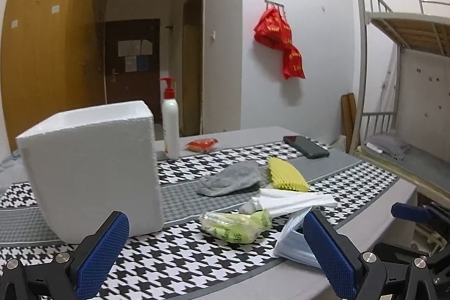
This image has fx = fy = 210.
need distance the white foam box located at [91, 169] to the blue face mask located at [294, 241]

9.6 inches

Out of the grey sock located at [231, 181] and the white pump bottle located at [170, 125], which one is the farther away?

the white pump bottle

